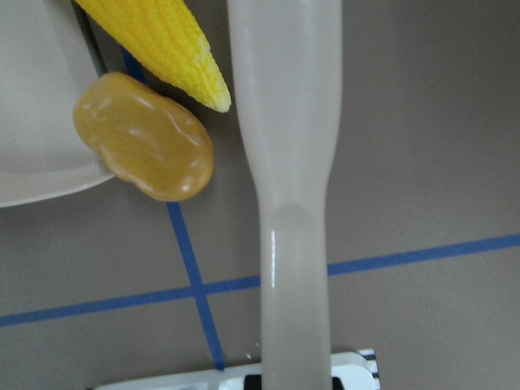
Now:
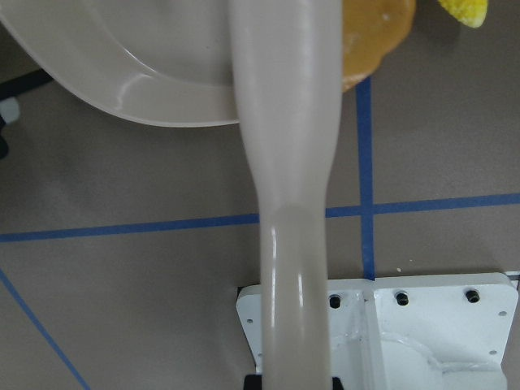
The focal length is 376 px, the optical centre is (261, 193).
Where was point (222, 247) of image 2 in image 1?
[64, 342]
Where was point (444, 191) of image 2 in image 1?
hidden
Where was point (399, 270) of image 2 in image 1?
[249, 356]
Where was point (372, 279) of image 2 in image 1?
[221, 369]
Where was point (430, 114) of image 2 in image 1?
[229, 190]
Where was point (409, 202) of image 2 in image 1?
[237, 280]
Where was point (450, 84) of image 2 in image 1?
[238, 162]
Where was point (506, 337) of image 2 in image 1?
out of view
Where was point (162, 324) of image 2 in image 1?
out of view
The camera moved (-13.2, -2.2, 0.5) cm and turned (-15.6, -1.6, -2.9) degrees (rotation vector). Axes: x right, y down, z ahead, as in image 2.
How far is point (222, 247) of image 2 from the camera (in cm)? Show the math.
In image 1: (64, 342)
Lens distortion: small
With the camera's turn undone = (64, 342) rotated by (15.6, 1.6, 2.9) degrees = (85, 223)
Shift in x = 85 − 222 = -137 px
Pixels from centre = 85 − 261 = -176 px
Depth = (focal length × move right − pixels from centre × move ahead) / shift = (376 × (-13.2) − (-176) × 0.5) / (-137) = (-4963.2 − (-88)) / (-137) = -4875.2 / (-137) = 35.6 cm
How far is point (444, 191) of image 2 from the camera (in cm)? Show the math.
In image 1: hidden, so can't triangulate
Depth ≈ 29.5 cm
